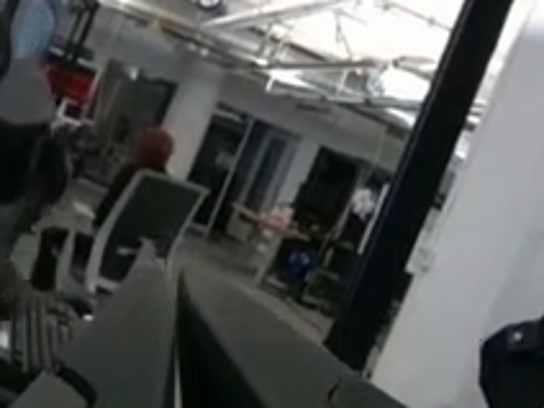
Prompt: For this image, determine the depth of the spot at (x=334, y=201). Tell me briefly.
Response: The depth is 5.54 m.

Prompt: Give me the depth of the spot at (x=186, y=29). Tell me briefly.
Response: Roughly 5.33 m.

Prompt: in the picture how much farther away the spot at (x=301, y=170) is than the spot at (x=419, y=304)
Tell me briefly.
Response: 1.24 m, approximately.

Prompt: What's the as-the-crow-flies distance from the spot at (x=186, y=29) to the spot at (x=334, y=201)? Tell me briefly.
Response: About 1.46 m apart.

